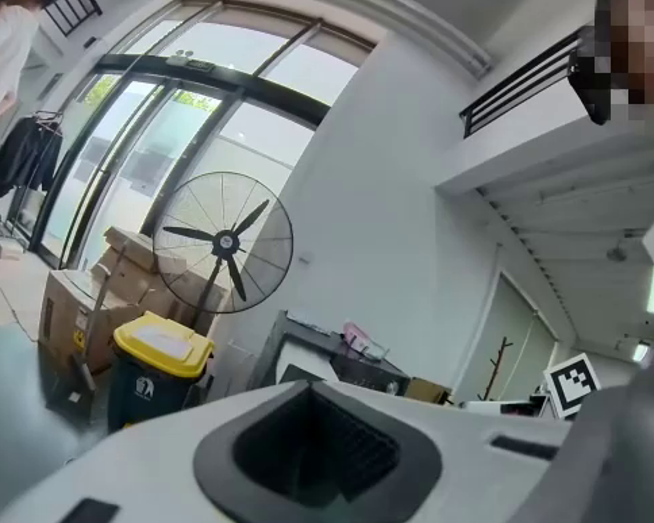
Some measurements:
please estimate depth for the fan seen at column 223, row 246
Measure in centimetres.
~97.2cm
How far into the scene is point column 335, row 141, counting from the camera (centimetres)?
~159.4cm
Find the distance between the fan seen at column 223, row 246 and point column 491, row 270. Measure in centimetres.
~260.4cm
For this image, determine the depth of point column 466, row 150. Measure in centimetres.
~157.0cm
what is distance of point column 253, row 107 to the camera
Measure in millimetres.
~1814mm
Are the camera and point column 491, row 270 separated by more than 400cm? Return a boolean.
false
